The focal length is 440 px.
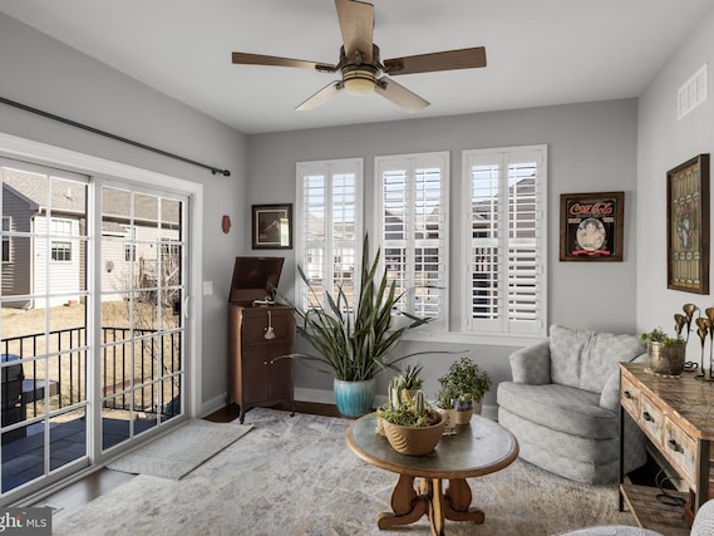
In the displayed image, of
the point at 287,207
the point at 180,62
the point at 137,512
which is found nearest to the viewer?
the point at 137,512

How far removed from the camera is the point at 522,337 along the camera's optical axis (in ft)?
12.4

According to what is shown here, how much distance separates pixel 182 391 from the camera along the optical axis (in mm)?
3927

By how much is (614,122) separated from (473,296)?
1841 millimetres

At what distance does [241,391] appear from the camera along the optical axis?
3831mm

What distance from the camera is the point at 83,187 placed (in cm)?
304

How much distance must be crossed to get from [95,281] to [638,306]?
4101mm

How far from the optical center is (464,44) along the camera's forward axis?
2.71m

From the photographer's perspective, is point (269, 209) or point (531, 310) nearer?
point (531, 310)

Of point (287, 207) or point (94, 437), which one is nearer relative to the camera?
point (94, 437)

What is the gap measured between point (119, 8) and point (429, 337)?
3.25 meters

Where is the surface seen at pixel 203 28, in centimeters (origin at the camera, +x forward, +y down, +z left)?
(256, -138, 88)

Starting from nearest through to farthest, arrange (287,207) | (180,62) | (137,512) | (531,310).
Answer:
(137,512), (180,62), (531,310), (287,207)

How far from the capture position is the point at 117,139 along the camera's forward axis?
10.2 feet

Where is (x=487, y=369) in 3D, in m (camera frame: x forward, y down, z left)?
(3.89, 0.90, -1.16)

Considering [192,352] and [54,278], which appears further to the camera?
[192,352]

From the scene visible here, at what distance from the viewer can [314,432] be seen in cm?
360

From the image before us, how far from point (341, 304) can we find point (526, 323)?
5.58ft

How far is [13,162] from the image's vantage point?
256 cm

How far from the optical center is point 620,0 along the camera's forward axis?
7.31 feet

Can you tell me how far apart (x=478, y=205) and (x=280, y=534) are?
294 cm

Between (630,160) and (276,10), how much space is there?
2.95 m

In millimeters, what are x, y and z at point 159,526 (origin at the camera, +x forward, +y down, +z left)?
(2330, 1353, 1029)
